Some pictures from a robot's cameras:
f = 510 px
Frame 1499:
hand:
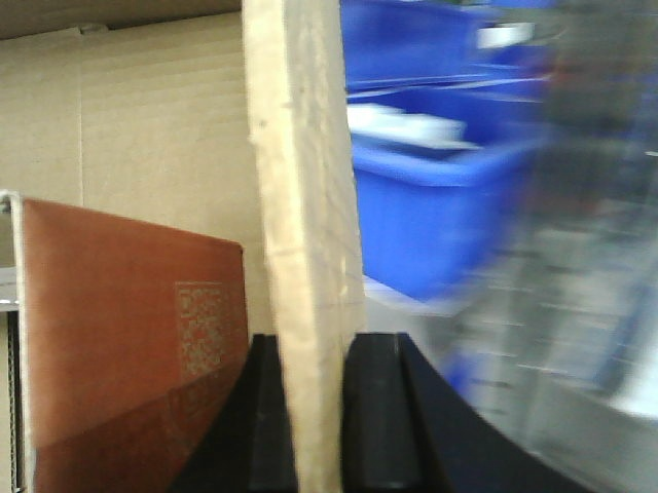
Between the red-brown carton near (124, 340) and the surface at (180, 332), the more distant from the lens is the surface at (180, 332).
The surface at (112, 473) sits 0.117 m from the camera.
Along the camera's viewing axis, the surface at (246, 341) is 0.250 m out.
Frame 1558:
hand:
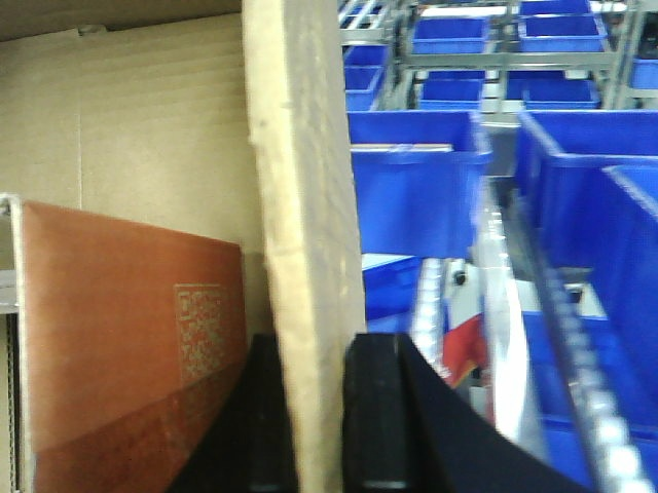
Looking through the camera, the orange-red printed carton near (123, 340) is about 0.129 m away.
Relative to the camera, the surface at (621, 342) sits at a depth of 0.603 m.
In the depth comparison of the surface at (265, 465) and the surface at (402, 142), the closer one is the surface at (265, 465).
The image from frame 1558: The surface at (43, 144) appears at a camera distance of 0.304 m.
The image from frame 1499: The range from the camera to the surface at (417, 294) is 0.515 m.
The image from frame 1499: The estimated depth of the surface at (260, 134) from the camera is 0.073 m.
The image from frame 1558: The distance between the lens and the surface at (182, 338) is 0.165 m.
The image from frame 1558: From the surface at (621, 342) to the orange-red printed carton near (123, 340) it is 0.627 m.
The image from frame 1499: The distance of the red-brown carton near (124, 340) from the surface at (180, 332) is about 0.036 m.
